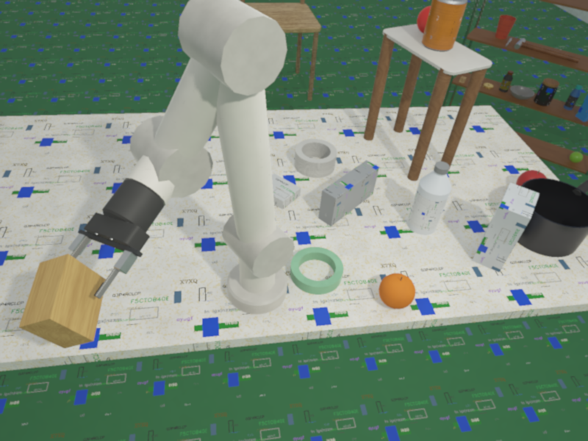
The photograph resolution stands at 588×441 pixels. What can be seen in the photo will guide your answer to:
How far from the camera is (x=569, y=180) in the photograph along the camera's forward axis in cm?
243.5

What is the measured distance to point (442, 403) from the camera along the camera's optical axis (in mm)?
1477

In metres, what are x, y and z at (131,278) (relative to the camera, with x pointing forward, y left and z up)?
(0.892, 0.321, -0.116)

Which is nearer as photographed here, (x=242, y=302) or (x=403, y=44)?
(x=242, y=302)

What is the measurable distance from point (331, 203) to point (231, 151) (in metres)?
0.43

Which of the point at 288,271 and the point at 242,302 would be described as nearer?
the point at 242,302

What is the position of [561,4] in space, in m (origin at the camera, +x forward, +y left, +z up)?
(2.124, -1.259, 1.020)

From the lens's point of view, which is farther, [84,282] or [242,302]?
[242,302]

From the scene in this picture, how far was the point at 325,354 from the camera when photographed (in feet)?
5.18

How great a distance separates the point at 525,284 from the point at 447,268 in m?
0.16

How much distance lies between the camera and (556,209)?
1.10 m

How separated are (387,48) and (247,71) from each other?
0.73m

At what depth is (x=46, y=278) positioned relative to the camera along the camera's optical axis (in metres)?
0.57

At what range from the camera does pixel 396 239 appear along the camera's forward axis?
1020 mm

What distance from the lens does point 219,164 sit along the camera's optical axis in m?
1.18

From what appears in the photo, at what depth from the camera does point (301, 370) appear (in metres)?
1.53

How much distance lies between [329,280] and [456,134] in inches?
21.47
